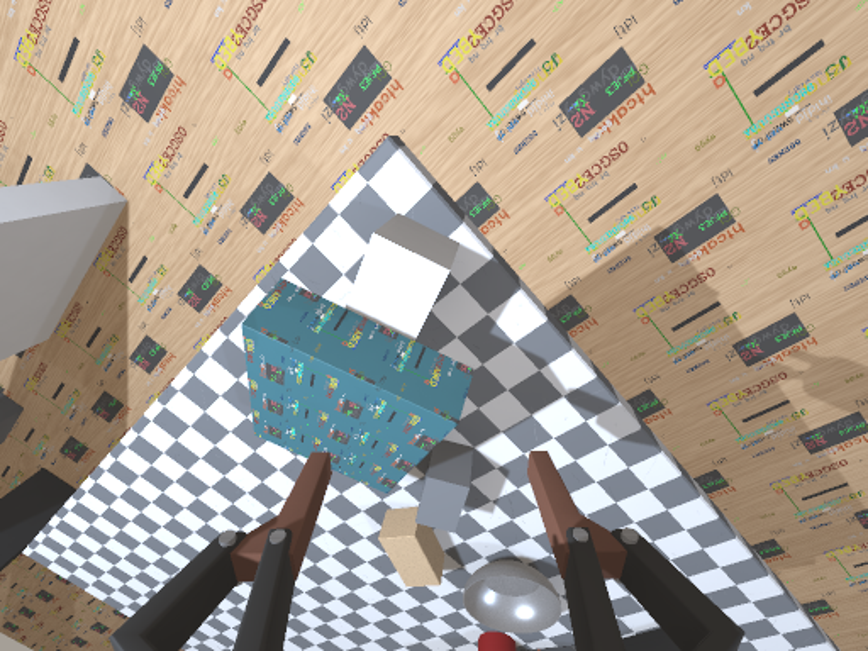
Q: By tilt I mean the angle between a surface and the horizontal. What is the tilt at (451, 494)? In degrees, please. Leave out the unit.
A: 1
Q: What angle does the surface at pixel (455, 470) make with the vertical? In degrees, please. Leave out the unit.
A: 0
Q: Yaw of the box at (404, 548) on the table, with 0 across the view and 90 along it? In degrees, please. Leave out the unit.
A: 71
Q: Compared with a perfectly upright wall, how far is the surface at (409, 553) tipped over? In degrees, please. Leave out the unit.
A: 90
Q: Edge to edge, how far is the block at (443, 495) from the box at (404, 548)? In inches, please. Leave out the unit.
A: 1.5
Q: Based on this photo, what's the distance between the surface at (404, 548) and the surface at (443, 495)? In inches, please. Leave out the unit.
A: 4.3
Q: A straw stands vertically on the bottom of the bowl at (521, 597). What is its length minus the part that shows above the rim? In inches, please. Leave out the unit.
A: 1.1
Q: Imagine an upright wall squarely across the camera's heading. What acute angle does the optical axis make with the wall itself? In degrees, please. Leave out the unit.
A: 28
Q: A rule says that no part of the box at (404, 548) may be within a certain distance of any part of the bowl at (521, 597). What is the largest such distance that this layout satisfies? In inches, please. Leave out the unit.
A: 1.1
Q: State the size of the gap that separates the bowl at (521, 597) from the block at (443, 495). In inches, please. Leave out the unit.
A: 3.6
